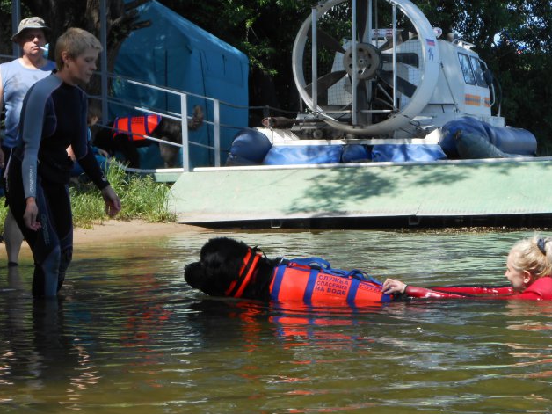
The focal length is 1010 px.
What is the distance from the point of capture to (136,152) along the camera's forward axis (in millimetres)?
17629

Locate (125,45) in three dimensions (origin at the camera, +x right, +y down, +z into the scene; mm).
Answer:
(-3104, -3330, 20846)

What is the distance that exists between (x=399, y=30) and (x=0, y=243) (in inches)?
409

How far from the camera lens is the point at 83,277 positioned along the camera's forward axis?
8751 mm

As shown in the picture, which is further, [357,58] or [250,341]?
[357,58]

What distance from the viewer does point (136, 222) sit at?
13.8m

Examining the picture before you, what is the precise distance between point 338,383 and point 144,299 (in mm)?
3193

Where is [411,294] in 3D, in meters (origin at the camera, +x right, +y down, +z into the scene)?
(0.92, 0.59, 6.77)

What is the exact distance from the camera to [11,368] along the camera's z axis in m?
4.87

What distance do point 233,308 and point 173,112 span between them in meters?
12.1

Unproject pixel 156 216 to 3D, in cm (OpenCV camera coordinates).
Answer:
(-167, 14, 1409)

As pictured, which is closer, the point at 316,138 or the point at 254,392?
the point at 254,392

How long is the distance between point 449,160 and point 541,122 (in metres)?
15.8

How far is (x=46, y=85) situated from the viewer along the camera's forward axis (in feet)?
21.1

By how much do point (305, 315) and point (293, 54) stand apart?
14.1 metres

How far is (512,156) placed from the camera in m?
17.6

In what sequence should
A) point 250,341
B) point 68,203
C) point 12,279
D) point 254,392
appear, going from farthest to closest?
point 12,279
point 68,203
point 250,341
point 254,392

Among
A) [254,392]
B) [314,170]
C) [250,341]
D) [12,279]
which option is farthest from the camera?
[314,170]

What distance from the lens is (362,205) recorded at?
14.2 meters

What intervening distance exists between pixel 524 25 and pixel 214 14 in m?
11.0

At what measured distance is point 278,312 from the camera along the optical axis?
6.58 meters

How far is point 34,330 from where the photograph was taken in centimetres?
593

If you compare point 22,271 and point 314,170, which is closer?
point 22,271
